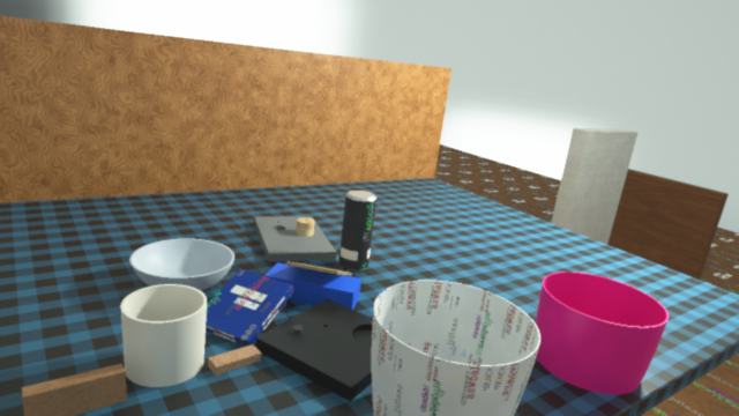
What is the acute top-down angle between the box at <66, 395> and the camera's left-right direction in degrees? 36 degrees
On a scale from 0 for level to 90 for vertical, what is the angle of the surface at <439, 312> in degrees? 85 degrees
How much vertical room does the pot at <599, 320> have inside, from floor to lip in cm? 9 centimeters
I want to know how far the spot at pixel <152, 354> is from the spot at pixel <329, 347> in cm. 20 centimeters
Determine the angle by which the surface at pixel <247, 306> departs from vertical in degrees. 69 degrees
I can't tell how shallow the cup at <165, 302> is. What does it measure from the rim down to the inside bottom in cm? 8 centimeters
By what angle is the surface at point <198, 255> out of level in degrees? 53 degrees
